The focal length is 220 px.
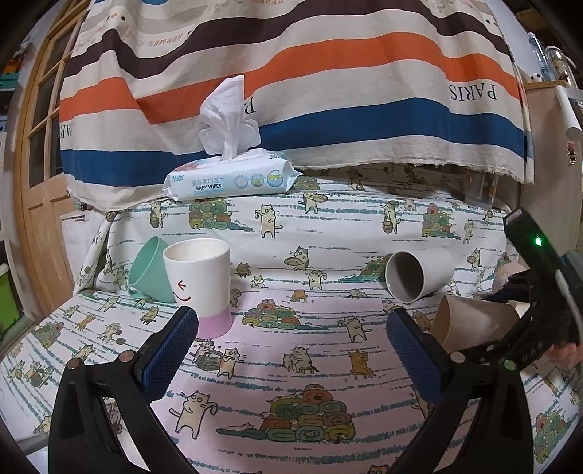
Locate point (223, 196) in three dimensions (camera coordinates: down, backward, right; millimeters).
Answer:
(-73, -333, -104)

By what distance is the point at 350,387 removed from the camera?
0.572ft

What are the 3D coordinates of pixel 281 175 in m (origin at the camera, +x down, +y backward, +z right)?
(-0.101, -0.321, -0.013)

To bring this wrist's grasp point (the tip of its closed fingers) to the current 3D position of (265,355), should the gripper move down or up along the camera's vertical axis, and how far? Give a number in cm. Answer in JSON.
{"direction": "down", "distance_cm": 8.6}

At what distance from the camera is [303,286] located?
36.8cm

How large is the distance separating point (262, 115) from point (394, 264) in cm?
34.7

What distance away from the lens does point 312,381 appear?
7.32 inches

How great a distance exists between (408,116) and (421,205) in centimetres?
15.4

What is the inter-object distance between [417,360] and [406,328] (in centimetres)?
1.7

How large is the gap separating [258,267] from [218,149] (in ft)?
0.701

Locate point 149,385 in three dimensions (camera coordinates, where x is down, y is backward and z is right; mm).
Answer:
(50, -55, -49)

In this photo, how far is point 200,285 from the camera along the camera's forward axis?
8.34 inches

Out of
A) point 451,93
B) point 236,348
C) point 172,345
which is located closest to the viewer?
point 172,345

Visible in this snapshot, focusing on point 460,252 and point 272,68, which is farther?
point 460,252

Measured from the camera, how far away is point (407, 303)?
30.4 cm

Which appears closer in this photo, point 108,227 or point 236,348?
point 236,348

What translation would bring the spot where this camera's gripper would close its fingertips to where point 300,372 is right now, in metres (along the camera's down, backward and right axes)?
(0.093, -0.067, 0.010)

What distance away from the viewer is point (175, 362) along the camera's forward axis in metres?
0.076

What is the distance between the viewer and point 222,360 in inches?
8.21

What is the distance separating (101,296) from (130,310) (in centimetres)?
9.9

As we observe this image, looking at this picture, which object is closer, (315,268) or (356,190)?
(315,268)

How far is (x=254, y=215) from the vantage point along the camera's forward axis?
335mm

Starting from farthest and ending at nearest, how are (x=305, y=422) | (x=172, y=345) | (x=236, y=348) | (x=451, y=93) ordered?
(x=451, y=93), (x=236, y=348), (x=305, y=422), (x=172, y=345)

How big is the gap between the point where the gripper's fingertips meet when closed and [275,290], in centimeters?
21.7

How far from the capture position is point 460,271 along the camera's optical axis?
375mm

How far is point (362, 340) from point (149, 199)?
15.90 inches

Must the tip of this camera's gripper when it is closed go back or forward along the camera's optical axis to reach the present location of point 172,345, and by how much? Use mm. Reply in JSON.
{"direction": "back", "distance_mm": 54}
